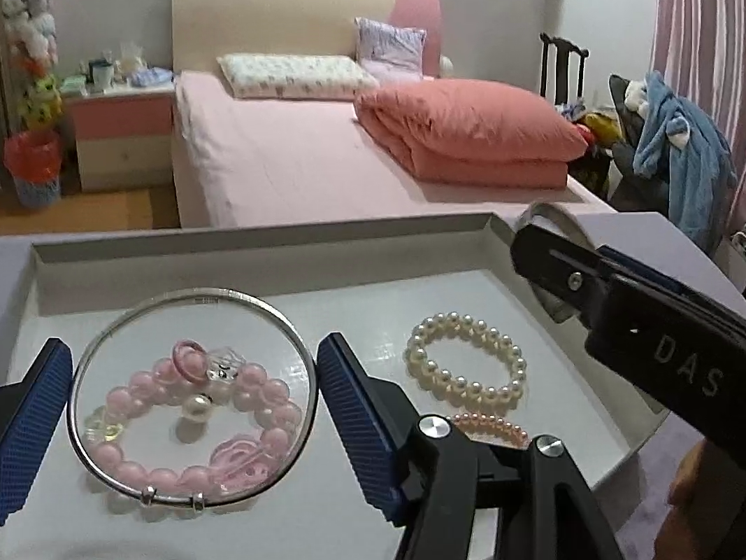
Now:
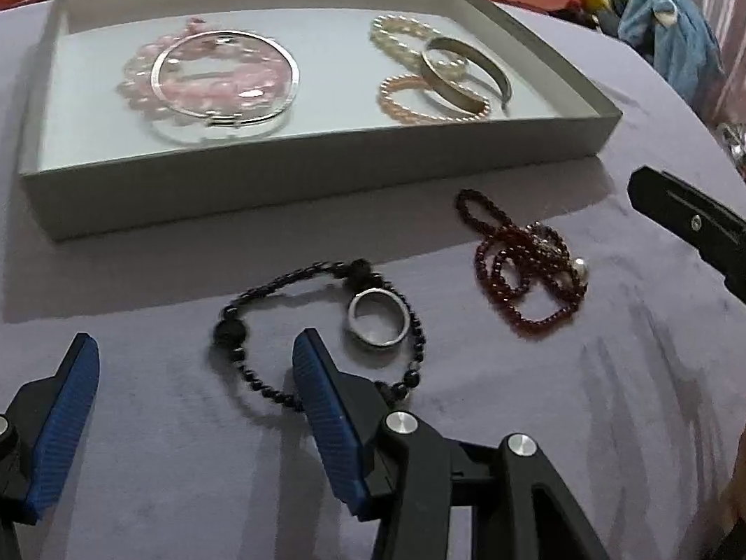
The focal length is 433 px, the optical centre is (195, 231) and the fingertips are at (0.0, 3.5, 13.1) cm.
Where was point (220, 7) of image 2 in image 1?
[218, 282]
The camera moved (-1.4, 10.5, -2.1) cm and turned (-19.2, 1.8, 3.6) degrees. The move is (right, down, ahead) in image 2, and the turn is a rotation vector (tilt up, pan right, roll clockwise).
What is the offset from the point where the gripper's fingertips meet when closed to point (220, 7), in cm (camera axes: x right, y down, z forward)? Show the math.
In image 1: (218, 282)
Lens distortion: too large to triangulate
Estimated depth ~ 27.7 cm
Right of the camera ~ 1.8 cm
Down from the camera ~ -15.9 cm
From the fingertips = (right, down, depth) - fingertips = (1.8, -15.9, 27.7) - (0.0, 3.5, 13.1) = (1.8, -19.4, 14.6) cm
Between the fingers? no
